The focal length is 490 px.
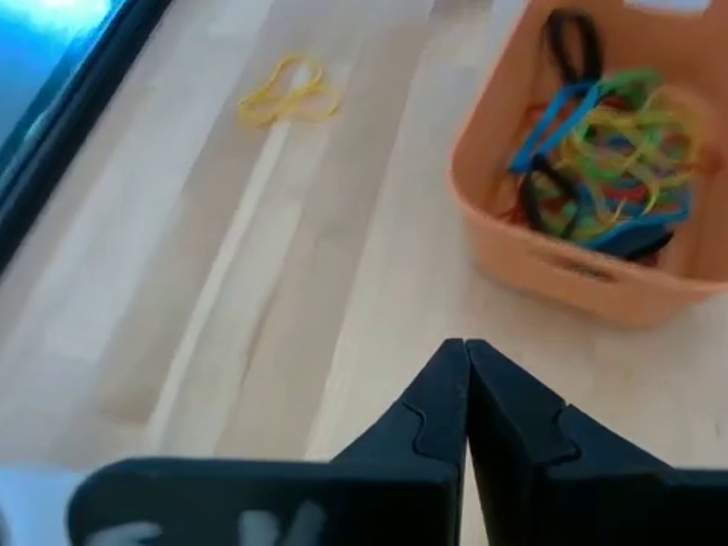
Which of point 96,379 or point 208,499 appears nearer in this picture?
point 208,499

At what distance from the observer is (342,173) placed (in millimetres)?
336

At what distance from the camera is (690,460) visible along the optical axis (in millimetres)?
220

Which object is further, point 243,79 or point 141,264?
point 243,79

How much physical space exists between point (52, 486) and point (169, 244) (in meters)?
0.15

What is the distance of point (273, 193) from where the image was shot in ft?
1.11

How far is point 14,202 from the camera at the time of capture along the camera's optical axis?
35.9 cm

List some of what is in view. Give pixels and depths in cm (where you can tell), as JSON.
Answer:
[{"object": "yellow band", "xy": [287, 93]}, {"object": "bin", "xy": [599, 266], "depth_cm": 21.1}]

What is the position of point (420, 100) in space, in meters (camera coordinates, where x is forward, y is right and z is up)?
(0.355, 0.042, 0.125)

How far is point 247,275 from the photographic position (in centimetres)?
31.2

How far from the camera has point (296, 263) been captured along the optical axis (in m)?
0.31

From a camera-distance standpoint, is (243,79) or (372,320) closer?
(372,320)

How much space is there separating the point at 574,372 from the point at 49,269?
13.19 inches

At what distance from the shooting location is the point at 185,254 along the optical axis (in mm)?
328

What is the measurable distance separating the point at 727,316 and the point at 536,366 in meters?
0.11

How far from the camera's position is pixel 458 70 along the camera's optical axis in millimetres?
363

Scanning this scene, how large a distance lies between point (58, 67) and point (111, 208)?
0.519 feet

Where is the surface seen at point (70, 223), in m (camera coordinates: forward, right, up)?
(0.356, -0.202, 0.034)
